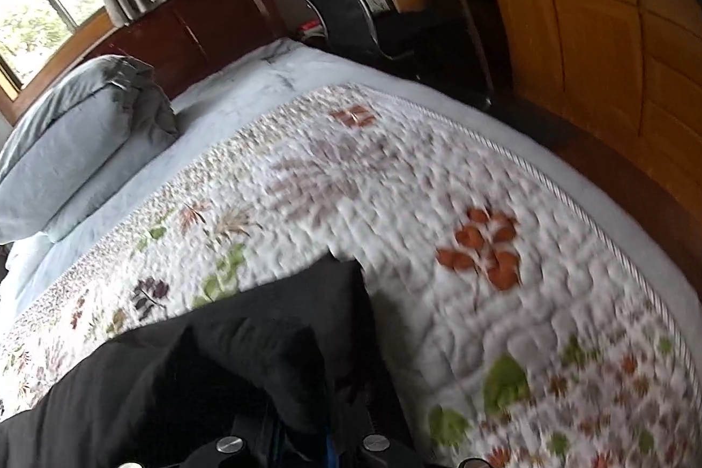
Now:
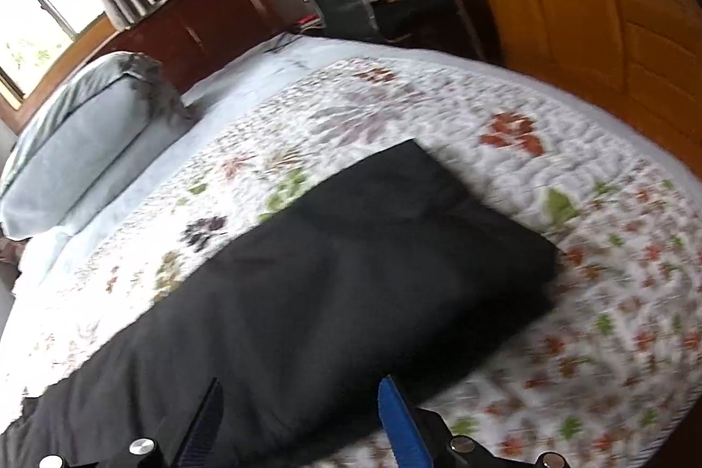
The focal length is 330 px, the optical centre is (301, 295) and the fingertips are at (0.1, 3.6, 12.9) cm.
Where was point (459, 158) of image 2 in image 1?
[406, 280]
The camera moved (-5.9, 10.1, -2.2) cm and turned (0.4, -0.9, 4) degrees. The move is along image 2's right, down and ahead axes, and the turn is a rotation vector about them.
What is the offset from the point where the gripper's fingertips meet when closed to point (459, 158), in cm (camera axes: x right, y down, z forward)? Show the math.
Match in image 1: (406, 280)
Lens distortion: too large to triangulate
Depth by eye ≈ 23.2 cm
Right of the camera ≈ 13.0 cm
Down from the camera ≈ -11.2 cm
From the fingertips = (right, down, depth) - fingertips = (13.0, -11.2, 23.2) - (0.1, 3.6, 12.9) = (12.9, -14.8, 10.3) cm
Is that point where the fingertips would close? no
